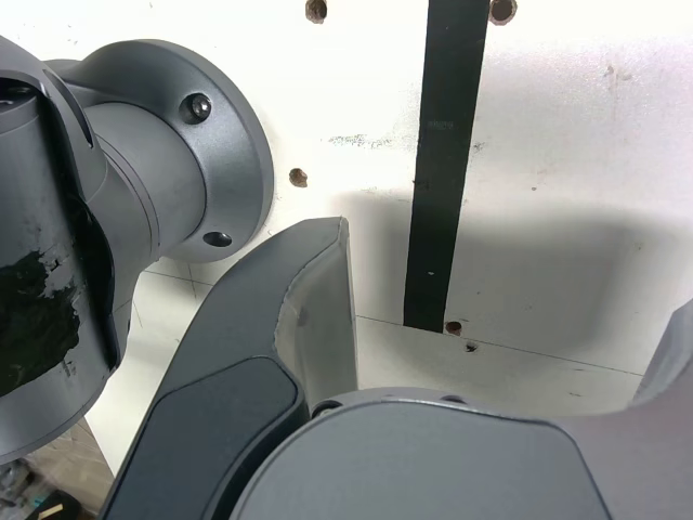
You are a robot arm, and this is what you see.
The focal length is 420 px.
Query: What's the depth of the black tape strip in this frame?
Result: ~14.3 cm
